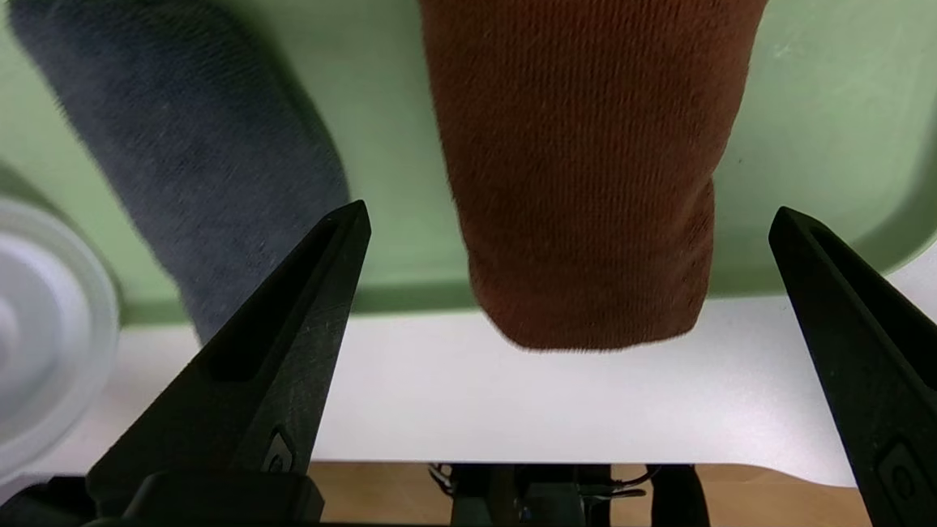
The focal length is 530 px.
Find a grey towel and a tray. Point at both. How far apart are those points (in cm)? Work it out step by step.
Grey towel: at (196, 123), depth ≈ 13.8 cm
Tray: at (895, 26), depth ≈ 14.1 cm
Gap in the image plane ≈ 18.8 cm
Depth gap = 14.1 - 13.8 = 0.3 cm
Total distance = sqrt(gap in the image plane^2 + depth gap^2) = sqrt(18.8^2 + 0.3^2) = 18.8 cm
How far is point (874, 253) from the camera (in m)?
0.182
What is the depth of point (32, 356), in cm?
21.0
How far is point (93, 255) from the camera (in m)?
0.228
